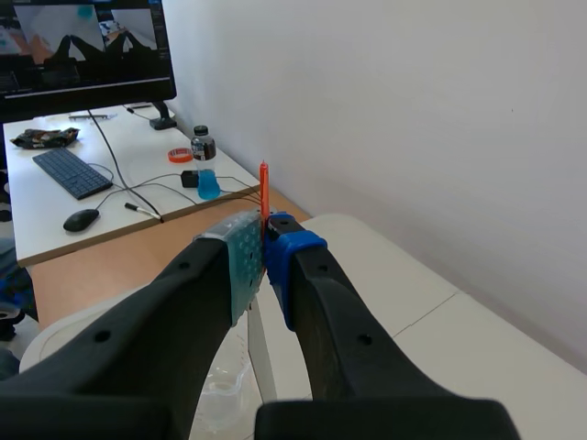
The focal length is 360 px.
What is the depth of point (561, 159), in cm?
51.1
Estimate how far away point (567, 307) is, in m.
0.569
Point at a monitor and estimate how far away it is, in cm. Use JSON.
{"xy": [74, 55], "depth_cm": 116.8}
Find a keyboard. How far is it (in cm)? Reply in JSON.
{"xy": [68, 170], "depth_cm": 123.1}
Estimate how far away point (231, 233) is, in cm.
10.8
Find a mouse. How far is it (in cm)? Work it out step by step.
Location: (78, 222)
Edges: (64, 228), (98, 211)
Apparent span = sqrt((98 - 64)**2 + (228 - 211)**2) = 38 px
Real span ~ 9.8 cm
Distance from the camera = focal length * real span / apparent span = 360 * 9.8 / 38 = 92.8 cm
